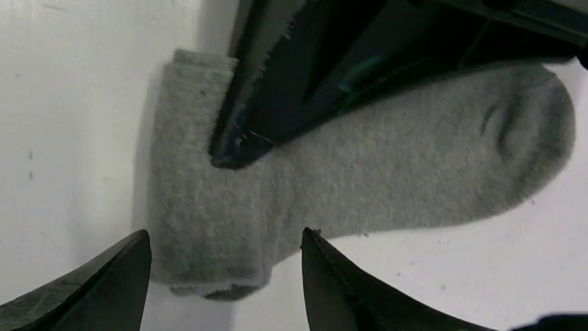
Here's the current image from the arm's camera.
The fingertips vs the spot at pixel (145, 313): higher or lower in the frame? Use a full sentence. In the frame, the fingertips appear higher than the spot at pixel (145, 313).
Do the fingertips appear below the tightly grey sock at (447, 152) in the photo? Yes.
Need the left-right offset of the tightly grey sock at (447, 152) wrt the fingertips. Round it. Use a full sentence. The side-to-side move that centers the gripper on the tightly grey sock is 11 centimetres to the right.
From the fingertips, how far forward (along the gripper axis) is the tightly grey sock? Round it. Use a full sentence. The forward distance from the fingertips along the tool axis to the tightly grey sock is 7 centimetres.
